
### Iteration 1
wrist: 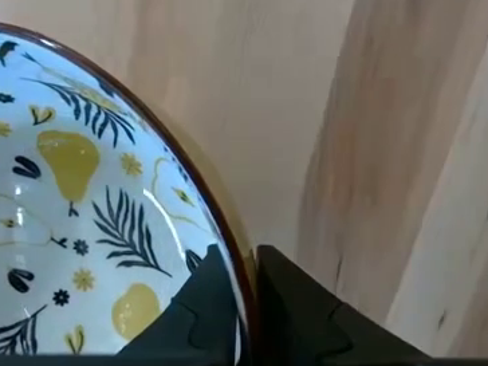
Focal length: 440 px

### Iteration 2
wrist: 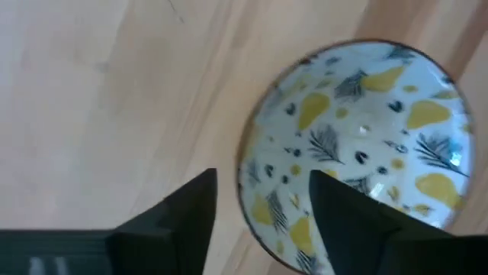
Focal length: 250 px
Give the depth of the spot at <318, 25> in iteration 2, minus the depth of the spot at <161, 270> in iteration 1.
0.031 metres
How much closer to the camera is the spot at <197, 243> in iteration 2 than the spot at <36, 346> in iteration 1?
0.061 metres
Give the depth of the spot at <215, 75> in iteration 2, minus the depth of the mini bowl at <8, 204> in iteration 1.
0.030 metres
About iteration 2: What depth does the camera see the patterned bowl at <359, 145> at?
approximately 0.169 metres
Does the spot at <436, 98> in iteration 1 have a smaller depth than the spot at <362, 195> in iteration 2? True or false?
false
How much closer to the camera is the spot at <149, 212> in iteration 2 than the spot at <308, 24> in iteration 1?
0.083 metres
